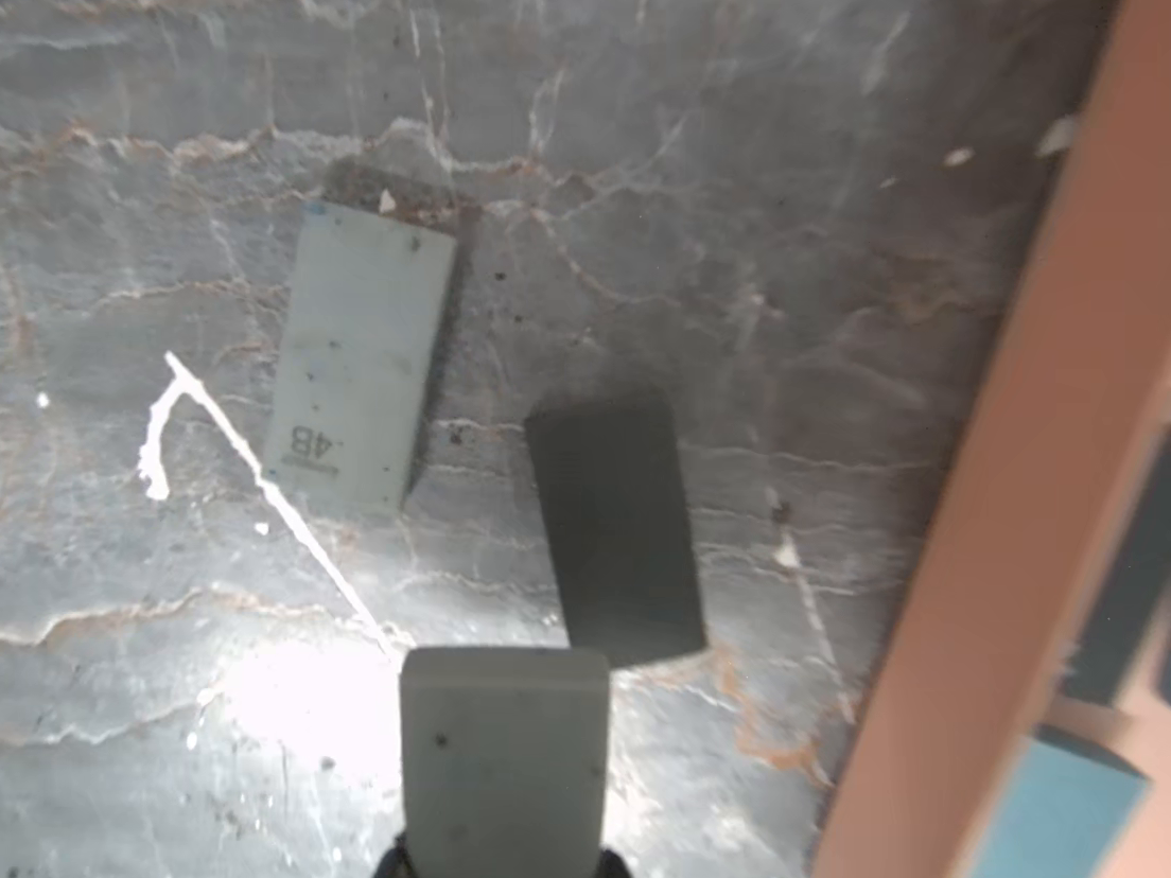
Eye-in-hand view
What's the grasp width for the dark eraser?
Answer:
Roughly 2.6 cm.
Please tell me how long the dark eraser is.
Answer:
Roughly 4.9 cm.
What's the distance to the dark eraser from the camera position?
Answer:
Roughly 13.1 cm.
